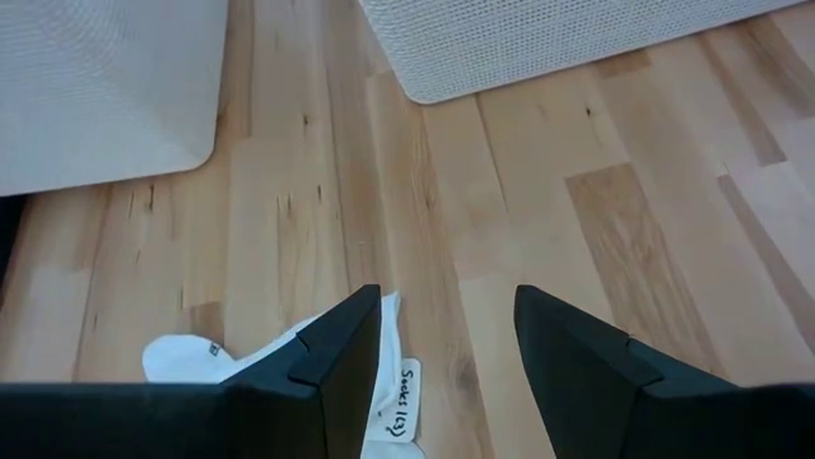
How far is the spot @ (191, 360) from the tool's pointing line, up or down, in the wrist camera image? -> down 12.8 cm
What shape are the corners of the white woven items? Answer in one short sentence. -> Their corners are rounded.
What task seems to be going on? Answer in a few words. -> Picking up or sorting socks
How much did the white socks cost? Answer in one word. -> Unknown
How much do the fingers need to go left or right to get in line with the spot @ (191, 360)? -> left 16.7 cm
